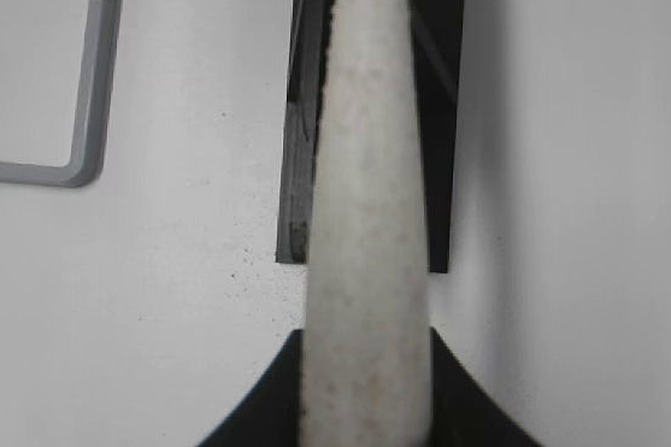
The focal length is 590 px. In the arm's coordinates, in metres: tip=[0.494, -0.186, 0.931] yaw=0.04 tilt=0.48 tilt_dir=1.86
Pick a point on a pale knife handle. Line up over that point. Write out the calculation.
Pale knife handle: pixel (362, 345)
Where the gripper would land: (365, 375)
Offset right in the picture ~ 0.004 m
Offset up in the picture ~ 0.012 m
Picture right, in the arm's axes = (cos(yaw), sin(yaw)) = (cos(0.04), sin(0.04)) = (0.999, 0.040)
Picture up, in the arm's axes = (-sin(yaw), cos(yaw)) = (-0.040, 0.999)
Move = offset right * picture right + offset up * picture up = 0.004 * (0.999, 0.040) + 0.012 * (-0.040, 0.999) = (0.004, 0.012) m
Goal = tip + move = (0.494, -0.186) + (0.004, 0.012) = (0.498, -0.174) m
Length of the move = sqrt(0.004**2 + 0.012**2) = 0.013 m
Lined up before the move (within 0.02 m)? 0.013 < 0.02, so yes
